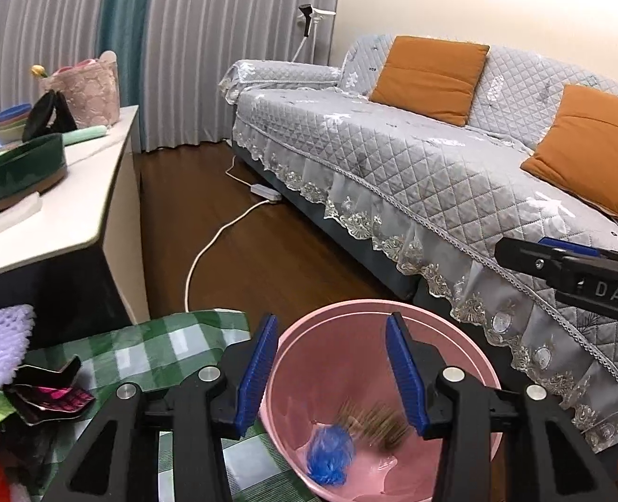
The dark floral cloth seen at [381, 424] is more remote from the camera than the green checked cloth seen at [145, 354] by 7.4 in.
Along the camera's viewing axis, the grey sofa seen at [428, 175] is 20.1 in out.
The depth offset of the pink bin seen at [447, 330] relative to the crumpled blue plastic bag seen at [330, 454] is -2.4 in.
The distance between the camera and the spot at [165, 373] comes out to 8.1 in.
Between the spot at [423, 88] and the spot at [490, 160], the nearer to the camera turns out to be the spot at [490, 160].
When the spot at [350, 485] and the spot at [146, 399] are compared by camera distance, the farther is the spot at [350, 485].
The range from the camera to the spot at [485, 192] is 16.4 in.
